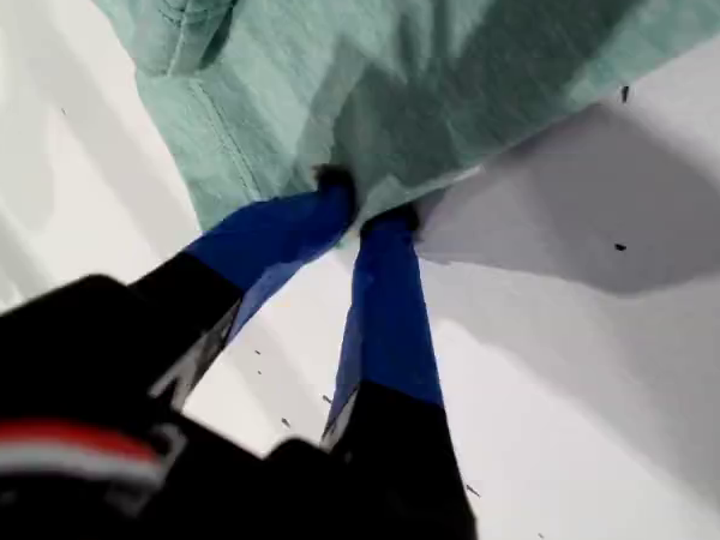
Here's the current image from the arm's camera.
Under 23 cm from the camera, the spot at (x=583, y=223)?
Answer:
Yep.
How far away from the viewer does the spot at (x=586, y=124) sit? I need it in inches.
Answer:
About 4.3 in.
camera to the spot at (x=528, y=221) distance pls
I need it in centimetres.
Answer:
About 12.8 cm.
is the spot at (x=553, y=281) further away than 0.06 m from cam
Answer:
Yep.
